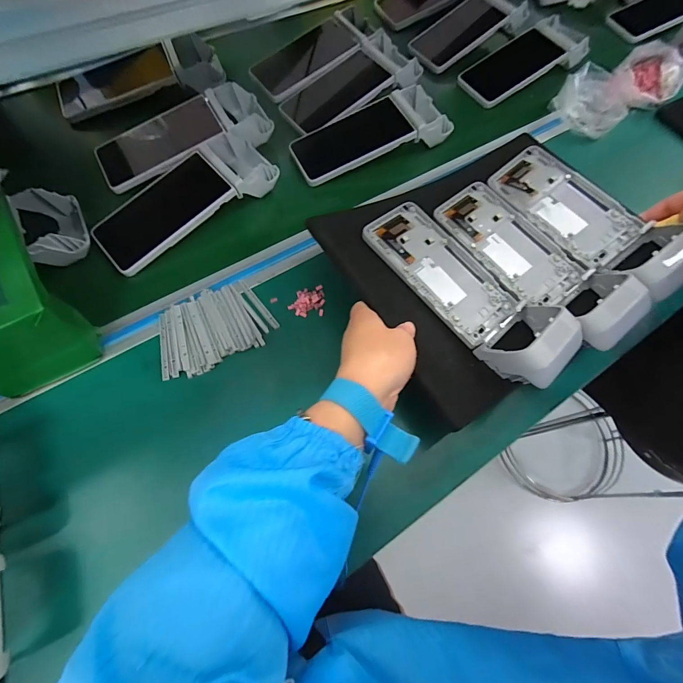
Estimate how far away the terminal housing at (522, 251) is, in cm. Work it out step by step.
Endpoints: (450, 198), (569, 298)
True size ≈ 16.2 cm
Size in the image = √((569 - 450)² + (298 - 198)²) = 155 px
Focal length ≈ 360 px
Distance = focal length · true size / size in the image = 360 · 16.2 / 155 = 37.6 cm
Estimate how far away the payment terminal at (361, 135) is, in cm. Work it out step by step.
Endpoints: (301, 174), (436, 107)
True size ≈ 20.9 cm
Size in the image = √((436 - 301)² + (174 - 107)²) = 151 px
Distance = focal length · true size / size in the image = 360 · 20.9 / 151 = 49.8 cm
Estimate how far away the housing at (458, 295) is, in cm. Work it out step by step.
Endpoints: (379, 217), (564, 369)
True size ≈ 23.6 cm
Size in the image = √((564 - 379)² + (369 - 217)²) = 239 px
Distance = focal length · true size / size in the image = 360 · 23.6 / 239 = 35.5 cm
